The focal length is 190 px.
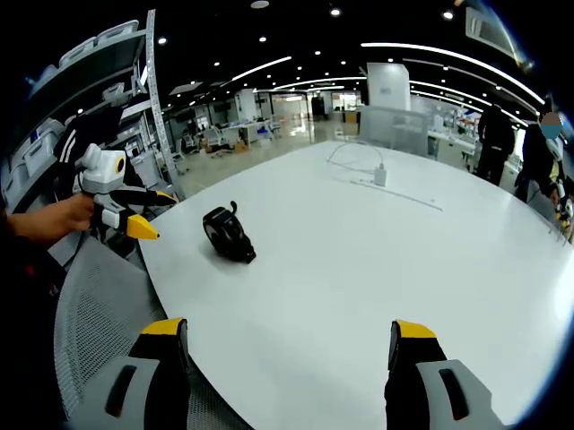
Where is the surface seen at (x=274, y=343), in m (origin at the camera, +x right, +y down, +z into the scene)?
(-0.018, 0.141, 0.200)

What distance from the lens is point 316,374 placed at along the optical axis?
0.535 feet

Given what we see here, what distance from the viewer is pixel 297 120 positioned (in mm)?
5132

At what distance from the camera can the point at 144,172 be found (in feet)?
2.909

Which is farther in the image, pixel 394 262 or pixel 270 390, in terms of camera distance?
pixel 394 262

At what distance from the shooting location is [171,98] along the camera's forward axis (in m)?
3.823

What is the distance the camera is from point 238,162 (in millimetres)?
3402

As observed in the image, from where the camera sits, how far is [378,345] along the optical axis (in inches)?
7.00

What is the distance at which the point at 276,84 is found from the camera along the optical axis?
488.8cm

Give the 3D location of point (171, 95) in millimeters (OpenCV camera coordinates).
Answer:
(-3401, -3825, 3684)

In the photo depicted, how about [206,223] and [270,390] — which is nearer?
[270,390]

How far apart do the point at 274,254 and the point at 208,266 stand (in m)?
0.125

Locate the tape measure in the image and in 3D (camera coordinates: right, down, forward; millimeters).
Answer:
(226, 235), at (-102, 12, 296)

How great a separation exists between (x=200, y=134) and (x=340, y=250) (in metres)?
5.591

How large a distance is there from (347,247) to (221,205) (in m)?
0.363

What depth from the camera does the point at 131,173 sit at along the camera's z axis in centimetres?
77.2

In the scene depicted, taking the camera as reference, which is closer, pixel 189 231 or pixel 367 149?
pixel 189 231

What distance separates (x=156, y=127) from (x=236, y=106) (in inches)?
216.93
